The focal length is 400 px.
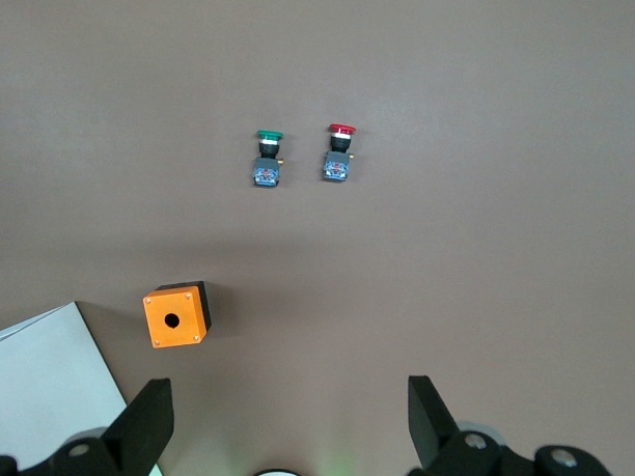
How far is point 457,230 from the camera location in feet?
2.018

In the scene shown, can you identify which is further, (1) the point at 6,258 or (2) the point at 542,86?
(1) the point at 6,258

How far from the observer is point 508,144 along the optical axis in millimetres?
591

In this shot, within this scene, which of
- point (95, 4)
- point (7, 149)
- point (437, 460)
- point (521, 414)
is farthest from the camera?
point (521, 414)

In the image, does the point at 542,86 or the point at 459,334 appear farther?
the point at 459,334

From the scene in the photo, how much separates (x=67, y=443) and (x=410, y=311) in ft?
1.893

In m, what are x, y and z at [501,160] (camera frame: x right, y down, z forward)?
(0.274, -0.116, 0.596)

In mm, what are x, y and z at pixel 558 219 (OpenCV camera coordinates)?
(369, -29, 611)

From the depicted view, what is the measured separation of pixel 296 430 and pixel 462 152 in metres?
0.525

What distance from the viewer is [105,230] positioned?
2.029ft

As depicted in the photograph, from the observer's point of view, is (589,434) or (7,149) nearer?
(7,149)

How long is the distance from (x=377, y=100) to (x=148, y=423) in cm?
54.2

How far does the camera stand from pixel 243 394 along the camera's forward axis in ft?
2.185

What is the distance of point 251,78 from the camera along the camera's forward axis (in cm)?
57.7

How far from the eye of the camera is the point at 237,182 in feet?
1.984

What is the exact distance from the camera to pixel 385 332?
64.5 cm

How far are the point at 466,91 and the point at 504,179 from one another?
143 mm

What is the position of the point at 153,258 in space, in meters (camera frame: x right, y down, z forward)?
(-0.257, 0.032, 0.626)

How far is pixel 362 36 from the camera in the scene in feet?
1.856

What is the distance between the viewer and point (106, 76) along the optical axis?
578 mm

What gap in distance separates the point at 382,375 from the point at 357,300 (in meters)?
0.137

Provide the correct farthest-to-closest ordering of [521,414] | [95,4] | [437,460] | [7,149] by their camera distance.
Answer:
[521,414] → [7,149] → [95,4] → [437,460]

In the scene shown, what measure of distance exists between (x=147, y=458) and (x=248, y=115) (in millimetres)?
527
